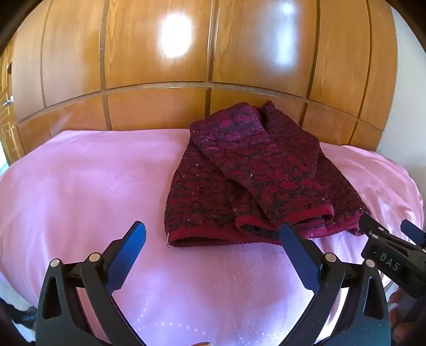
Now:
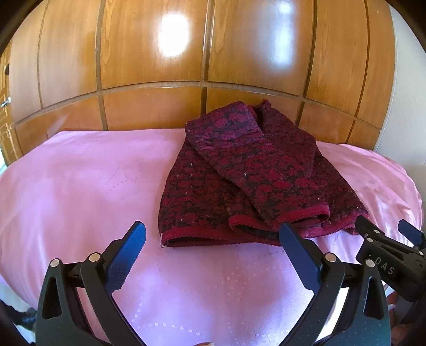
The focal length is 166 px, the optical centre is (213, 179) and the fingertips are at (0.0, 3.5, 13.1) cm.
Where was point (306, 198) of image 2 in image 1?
[311, 198]
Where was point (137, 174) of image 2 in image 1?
[143, 175]
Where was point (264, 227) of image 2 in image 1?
[270, 228]
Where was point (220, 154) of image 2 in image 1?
[225, 155]
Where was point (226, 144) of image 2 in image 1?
[231, 145]
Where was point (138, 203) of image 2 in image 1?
[143, 203]
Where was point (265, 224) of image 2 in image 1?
[271, 225]
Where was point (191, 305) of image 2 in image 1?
[196, 304]
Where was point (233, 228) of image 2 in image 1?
[239, 228]
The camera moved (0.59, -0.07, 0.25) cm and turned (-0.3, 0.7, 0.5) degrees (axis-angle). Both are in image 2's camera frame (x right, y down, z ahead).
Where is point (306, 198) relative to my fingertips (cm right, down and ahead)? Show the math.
Match in image 1: (311, 198)
Lens distortion: too large to triangulate
Estimated depth ≈ 18.0 cm
Right of the camera ≈ 11.5 cm
Down from the camera ≈ 2.4 cm
Offset = (right, down, depth) - fingertips = (11.5, 2.4, 18.0) - (0.0, 3.5, 13.1) = (11.5, -1.1, 4.9) cm
Between the fingers? no
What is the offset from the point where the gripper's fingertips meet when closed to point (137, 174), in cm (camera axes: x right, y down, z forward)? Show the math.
Match in image 1: (143, 175)
Lens distortion: small
Without the rotation = (143, 175) rotated by (0.3, -0.7, -0.5) degrees = (141, 175)
Shift in x = 141 - 137 = 4 px, too small to triangulate
Estimated depth ≈ 29.3 cm
Right of the camera ≈ -14.4 cm
Down from the camera ≈ -0.8 cm
Offset = (right, down, depth) - fingertips = (-14.4, -0.8, 29.3) - (0.0, 3.5, 13.1) = (-14.4, -4.3, 16.2) cm
Between the fingers? no
